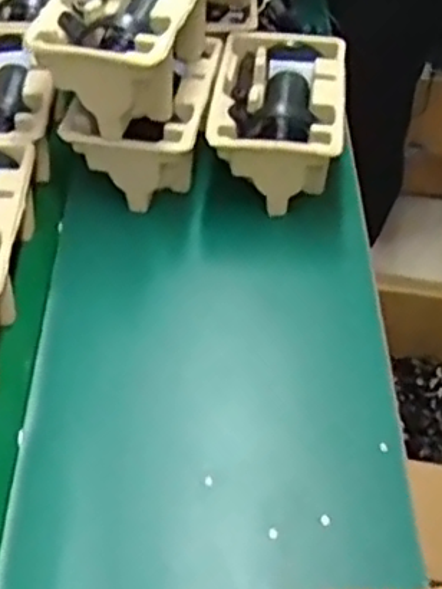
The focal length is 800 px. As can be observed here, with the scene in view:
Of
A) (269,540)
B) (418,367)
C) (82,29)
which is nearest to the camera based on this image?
(269,540)

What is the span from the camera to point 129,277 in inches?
33.81

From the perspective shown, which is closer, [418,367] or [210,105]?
[210,105]

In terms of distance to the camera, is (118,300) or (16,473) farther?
(118,300)

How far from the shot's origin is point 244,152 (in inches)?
33.67

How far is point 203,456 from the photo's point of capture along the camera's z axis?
73.1cm

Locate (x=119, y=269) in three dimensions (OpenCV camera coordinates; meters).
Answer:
(-0.109, -0.027, 0.859)

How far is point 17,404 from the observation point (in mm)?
780

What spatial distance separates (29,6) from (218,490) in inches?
28.46

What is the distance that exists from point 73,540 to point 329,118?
0.514 metres

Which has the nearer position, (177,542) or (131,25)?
(177,542)

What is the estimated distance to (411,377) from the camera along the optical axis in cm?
160.5

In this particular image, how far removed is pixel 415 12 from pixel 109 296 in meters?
1.044

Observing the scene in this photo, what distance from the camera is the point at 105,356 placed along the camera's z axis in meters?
0.794

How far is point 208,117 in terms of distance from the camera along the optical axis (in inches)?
35.36

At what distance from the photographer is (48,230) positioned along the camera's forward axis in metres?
0.938

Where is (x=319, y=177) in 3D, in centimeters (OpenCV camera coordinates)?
(11.1, -13.2, 90.9)

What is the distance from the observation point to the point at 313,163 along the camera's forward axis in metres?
0.868

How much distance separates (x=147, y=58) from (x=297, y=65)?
0.899 feet

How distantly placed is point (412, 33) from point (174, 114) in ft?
2.979

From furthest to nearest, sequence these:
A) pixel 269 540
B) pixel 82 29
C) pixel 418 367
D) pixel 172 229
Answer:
pixel 418 367, pixel 172 229, pixel 82 29, pixel 269 540

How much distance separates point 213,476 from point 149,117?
39.1 centimetres

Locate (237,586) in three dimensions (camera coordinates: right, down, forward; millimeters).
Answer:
(13, 238, 653)
